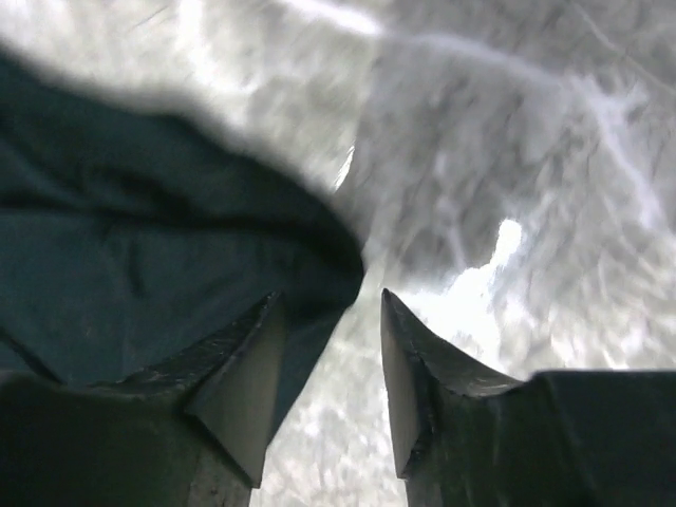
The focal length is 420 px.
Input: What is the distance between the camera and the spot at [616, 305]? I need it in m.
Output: 0.138 m
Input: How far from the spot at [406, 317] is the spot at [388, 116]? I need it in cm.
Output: 6.1 cm
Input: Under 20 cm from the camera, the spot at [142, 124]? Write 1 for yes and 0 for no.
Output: 1
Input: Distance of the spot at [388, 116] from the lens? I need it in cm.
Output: 12.7 cm
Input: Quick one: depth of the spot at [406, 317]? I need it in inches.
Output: 4.6 in
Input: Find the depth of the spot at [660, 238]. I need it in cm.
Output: 12.4 cm
